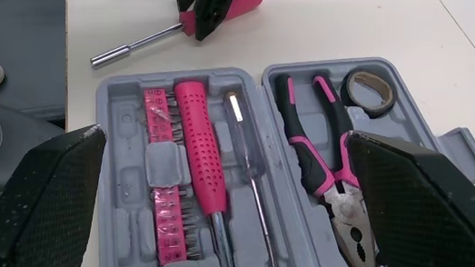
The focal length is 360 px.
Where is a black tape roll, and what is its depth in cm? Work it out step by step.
Location: (367, 79)
Opposite edges: (343, 81), (392, 105)
Apparent size = √((392 - 343)² + (105 - 81)²) = 55 px
Actual size ≈ 4.3 cm
Distance from the camera = focal length · actual size / apparent size = 360 · 4.3 / 55 = 28.1 cm
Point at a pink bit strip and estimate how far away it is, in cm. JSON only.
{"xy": [167, 200], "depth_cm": 22.9}
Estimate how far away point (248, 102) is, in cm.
27.0
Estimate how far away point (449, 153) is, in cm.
25.8
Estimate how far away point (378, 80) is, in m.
0.298
